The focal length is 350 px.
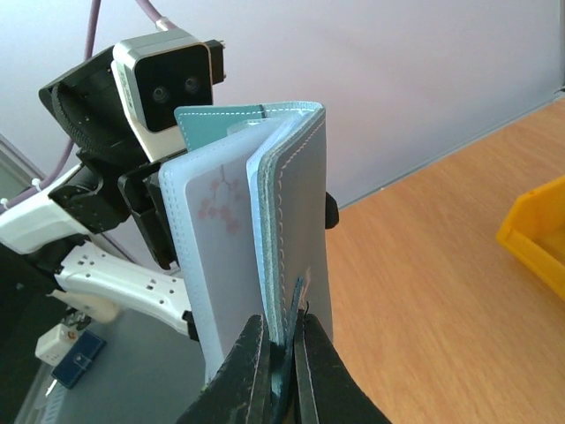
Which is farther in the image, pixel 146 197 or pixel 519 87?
pixel 519 87

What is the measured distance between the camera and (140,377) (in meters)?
0.626

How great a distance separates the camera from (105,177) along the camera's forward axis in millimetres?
282

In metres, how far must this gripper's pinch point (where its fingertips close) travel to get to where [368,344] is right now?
0.426

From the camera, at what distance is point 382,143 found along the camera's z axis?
28.45 inches

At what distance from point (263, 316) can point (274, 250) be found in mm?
20

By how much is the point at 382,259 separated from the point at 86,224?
0.433 meters

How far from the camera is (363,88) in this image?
0.653 meters

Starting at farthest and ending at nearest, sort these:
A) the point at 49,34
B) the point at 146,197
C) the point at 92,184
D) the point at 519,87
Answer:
the point at 519,87, the point at 49,34, the point at 92,184, the point at 146,197

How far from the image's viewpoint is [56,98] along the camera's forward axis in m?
0.222

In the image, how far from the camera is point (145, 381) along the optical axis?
0.615 meters

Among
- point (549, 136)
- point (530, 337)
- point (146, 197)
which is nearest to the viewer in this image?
point (146, 197)

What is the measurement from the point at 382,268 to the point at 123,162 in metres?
0.429

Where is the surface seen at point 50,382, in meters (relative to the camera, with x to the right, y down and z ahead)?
(-0.492, 0.370, 0.736)

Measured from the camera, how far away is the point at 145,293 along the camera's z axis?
1.511 feet

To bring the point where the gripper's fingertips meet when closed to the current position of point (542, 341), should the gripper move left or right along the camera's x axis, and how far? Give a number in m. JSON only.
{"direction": "right", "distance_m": 0.291}

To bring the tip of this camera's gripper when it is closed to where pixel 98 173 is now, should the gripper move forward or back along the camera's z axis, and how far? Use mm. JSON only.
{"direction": "forward", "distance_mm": 183}

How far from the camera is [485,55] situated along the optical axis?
0.652 metres

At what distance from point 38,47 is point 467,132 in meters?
0.812

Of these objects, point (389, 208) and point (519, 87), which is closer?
point (389, 208)

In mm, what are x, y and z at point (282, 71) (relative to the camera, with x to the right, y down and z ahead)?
(4, -244, 615)

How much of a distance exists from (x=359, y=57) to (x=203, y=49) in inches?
20.19

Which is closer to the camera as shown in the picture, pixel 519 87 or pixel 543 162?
pixel 543 162

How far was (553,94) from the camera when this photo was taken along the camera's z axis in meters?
0.699

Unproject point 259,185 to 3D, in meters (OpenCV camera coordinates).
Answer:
(-0.004, -0.005, 0.074)

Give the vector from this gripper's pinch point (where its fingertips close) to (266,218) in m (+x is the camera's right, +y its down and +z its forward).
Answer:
(-0.004, -0.032, -0.020)

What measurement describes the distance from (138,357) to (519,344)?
63.0cm
